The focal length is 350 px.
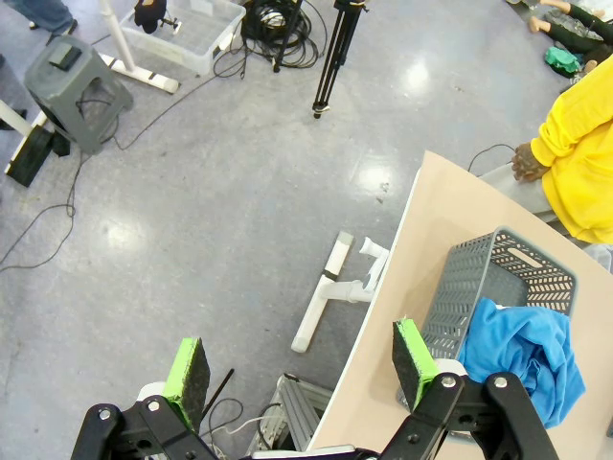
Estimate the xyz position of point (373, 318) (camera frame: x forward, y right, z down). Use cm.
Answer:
(51.2, 10.3, 12.8)

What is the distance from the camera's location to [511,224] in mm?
581

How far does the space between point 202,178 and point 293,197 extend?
0.39 meters

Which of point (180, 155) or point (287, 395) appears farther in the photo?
point (180, 155)

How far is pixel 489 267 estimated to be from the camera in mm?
553

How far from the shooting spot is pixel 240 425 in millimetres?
1255

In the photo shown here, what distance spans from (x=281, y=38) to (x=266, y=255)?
41.26 inches

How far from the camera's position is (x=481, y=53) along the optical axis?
5.769ft

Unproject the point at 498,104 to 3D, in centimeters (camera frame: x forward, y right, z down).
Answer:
(170.5, 112.5, -75.2)

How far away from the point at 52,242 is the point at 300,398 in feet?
4.00

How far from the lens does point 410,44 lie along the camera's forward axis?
1.66 metres

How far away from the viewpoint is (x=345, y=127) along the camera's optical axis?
1.51m

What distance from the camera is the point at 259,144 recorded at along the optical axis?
1434 mm

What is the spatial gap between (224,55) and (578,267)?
1.62 m

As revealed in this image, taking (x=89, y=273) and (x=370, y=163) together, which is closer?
(x=89, y=273)

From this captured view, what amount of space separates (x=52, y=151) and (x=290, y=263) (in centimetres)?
124.3

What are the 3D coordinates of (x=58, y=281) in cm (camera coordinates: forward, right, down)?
(122.2, -106.1, 20.2)

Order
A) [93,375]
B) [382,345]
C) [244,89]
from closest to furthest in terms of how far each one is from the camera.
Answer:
[382,345] < [93,375] < [244,89]

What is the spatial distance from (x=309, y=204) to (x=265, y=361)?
663mm

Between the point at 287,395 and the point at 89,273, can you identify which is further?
the point at 89,273

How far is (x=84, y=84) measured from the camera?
101.7cm

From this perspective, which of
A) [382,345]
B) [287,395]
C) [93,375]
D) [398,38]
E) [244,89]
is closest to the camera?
[382,345]

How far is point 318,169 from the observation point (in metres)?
1.46
